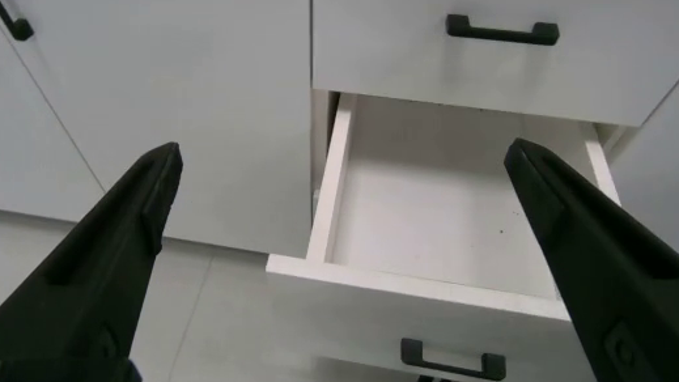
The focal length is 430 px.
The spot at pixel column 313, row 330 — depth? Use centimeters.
46 cm

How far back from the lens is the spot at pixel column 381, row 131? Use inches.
28 in

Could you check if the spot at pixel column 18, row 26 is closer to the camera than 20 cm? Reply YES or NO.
NO

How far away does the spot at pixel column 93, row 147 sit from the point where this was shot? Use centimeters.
66 cm

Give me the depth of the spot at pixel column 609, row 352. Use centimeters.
9 cm

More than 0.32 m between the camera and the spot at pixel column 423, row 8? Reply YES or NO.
YES

